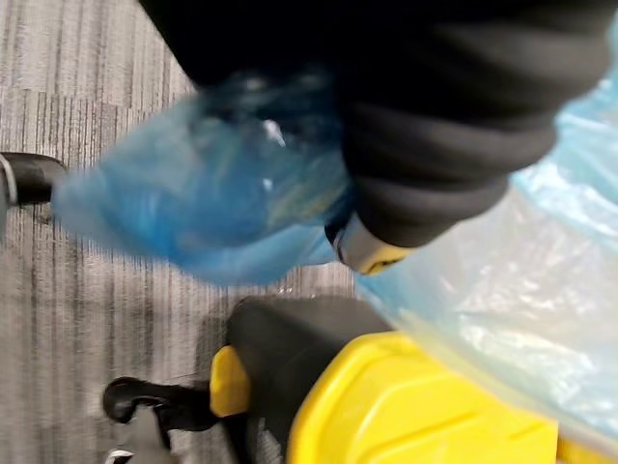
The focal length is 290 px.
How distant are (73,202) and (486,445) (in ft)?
1.080

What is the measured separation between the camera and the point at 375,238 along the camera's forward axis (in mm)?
84

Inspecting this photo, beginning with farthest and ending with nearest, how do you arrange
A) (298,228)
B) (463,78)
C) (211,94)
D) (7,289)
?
(7,289) → (298,228) → (211,94) → (463,78)

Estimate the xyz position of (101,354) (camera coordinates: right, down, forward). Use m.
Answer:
(-0.356, 0.187, 0.480)

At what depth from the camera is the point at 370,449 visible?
18.8 cm

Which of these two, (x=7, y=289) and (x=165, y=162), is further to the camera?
(x=7, y=289)

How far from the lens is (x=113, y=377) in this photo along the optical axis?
1.594ft

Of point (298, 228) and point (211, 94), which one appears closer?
point (211, 94)

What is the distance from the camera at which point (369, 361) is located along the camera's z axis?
8.15 inches

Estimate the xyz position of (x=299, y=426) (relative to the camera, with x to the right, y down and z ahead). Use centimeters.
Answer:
(-1.3, 12.5, 19.6)

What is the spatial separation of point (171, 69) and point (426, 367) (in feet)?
2.008

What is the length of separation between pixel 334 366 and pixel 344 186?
160 millimetres

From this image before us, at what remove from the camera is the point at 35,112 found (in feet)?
1.454

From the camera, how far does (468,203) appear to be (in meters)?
0.062

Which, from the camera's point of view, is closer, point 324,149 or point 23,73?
point 324,149

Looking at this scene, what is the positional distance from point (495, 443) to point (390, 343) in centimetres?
13.6

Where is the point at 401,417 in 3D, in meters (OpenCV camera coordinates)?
(0.056, 0.119, 0.198)

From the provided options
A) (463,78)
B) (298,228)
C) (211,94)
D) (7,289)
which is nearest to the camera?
(463,78)

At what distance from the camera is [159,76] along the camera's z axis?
51.9 centimetres

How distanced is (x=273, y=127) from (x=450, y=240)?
0.368 ft

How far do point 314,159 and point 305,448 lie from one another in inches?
7.61

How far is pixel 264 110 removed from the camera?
76 mm

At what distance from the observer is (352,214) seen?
92mm
